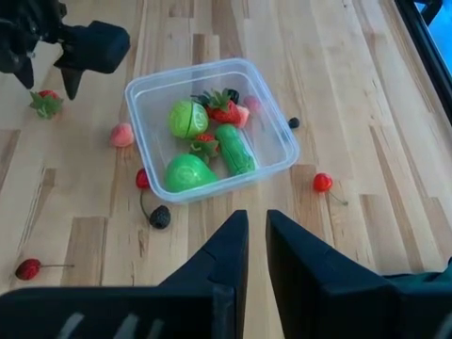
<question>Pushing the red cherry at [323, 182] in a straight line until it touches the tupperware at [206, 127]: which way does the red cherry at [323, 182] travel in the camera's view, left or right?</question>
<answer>Left.</answer>
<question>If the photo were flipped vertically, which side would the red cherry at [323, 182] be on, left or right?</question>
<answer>Right.</answer>
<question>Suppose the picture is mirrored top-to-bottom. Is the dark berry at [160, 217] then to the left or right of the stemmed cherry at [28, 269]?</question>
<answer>Right.</answer>
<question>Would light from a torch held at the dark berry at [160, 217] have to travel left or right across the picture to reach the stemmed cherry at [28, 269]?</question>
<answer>Left.</answer>
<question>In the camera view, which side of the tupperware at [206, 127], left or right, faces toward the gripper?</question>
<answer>Right.</answer>
